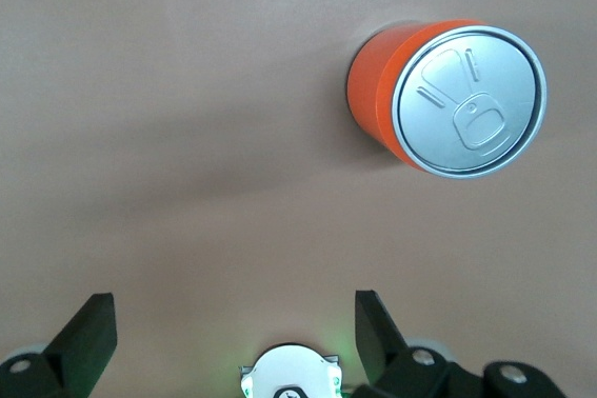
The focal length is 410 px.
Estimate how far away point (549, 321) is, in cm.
73.1
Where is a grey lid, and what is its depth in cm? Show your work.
Position in the image: (472, 92)
Endpoints: (412, 158), (525, 45)
Span in the image = sqrt((525 - 412)^2 + (158 - 45)^2) = 160 px
True span ≈ 16.2 cm
Depth = focal length * true span / span in the image = 410 * 16.2 / 160 = 41.5 cm
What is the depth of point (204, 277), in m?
0.713
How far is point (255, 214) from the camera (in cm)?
68.1
